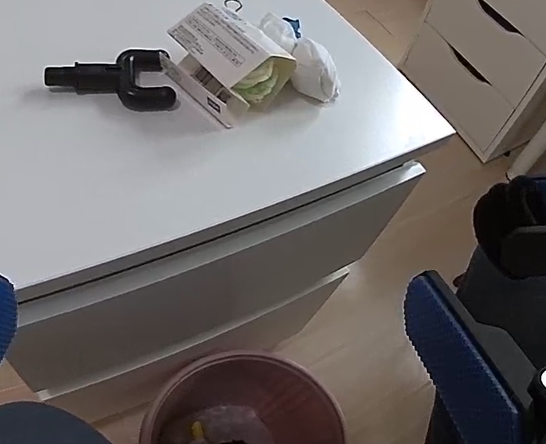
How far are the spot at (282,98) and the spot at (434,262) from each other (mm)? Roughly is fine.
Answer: Best guess: 685 millimeters.
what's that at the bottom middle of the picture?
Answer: it's a round, pinkish bin or bucket with a bit of stuff inside.
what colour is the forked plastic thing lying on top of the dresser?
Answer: black
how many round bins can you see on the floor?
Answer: there's one round bin.
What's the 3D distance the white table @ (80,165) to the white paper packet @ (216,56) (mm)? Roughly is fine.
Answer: Just about 102 millimeters.
